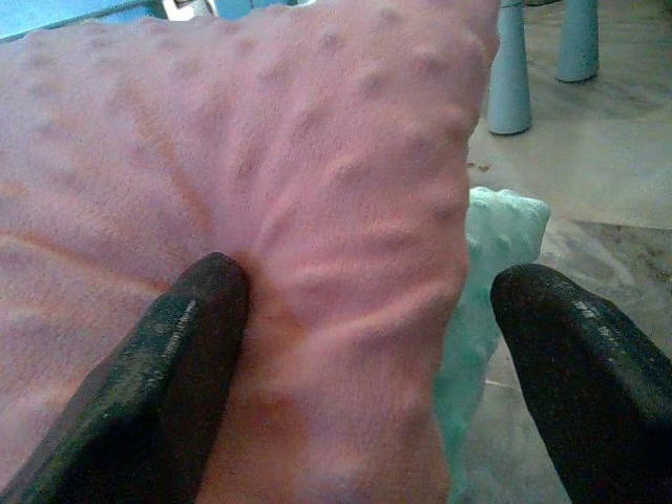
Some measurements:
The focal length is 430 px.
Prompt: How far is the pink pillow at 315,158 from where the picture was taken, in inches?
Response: 4 in.

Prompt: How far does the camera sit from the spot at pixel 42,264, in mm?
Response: 95 mm.

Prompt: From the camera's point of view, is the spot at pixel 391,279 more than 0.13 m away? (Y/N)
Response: N.

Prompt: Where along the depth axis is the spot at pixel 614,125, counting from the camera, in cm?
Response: 85 cm.

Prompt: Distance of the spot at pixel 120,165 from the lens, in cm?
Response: 11 cm.

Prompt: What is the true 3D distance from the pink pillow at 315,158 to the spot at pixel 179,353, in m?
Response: 0.05 m.

